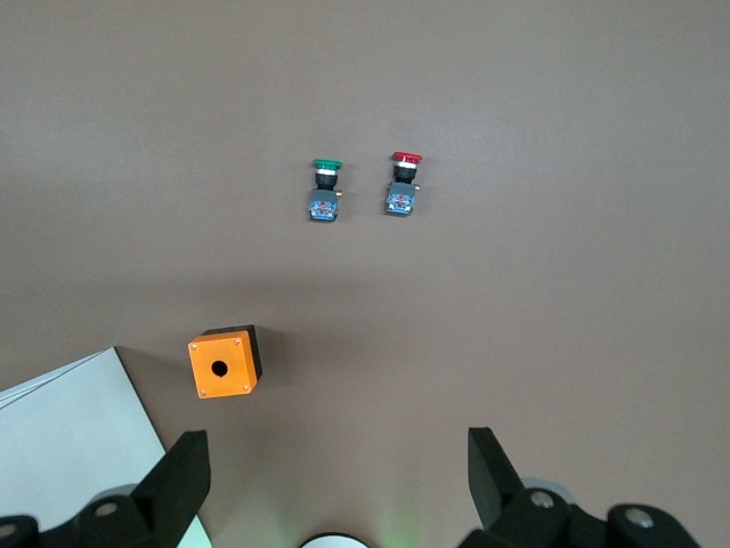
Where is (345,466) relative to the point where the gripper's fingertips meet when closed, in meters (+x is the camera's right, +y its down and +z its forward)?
(-0.023, 0.229, 0.503)

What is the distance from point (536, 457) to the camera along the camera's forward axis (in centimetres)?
65.6

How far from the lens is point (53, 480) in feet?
1.499

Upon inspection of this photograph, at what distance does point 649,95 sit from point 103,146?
727mm

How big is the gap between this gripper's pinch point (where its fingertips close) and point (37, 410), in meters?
0.468

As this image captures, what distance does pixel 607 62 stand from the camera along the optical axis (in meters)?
0.560

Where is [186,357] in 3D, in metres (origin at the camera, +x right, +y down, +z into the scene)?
(-0.264, 0.120, 0.642)

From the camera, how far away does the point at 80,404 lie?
1.747 feet

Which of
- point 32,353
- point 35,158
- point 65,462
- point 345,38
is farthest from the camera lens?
point 32,353

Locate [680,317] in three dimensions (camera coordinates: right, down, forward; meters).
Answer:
(0.440, 0.059, 0.614)

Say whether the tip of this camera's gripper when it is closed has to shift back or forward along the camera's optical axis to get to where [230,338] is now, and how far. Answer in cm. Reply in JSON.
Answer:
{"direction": "forward", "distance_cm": 40.8}

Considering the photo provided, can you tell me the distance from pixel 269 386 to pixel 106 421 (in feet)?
0.695

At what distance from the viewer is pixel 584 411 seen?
0.642m

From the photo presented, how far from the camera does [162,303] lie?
2.066 ft

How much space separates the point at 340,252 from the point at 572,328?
34.3cm

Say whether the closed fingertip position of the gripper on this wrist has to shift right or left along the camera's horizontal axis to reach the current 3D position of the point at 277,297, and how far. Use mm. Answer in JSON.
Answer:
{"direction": "left", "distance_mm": 116}

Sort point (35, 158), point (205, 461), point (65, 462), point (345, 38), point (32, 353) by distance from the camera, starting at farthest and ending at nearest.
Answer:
point (32, 353) > point (35, 158) > point (345, 38) > point (65, 462) > point (205, 461)

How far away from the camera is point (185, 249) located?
616 millimetres

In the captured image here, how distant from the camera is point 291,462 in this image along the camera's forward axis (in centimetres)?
66.8

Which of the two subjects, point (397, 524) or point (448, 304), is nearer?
point (448, 304)

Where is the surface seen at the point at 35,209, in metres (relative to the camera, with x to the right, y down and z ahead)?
(-0.464, -0.093, 0.611)

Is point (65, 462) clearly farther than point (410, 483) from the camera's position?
No

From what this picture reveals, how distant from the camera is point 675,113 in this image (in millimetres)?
568

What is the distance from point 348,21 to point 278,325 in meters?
0.416

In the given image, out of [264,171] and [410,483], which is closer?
[264,171]

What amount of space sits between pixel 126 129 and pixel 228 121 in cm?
14.1

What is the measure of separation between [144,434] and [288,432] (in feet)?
0.672
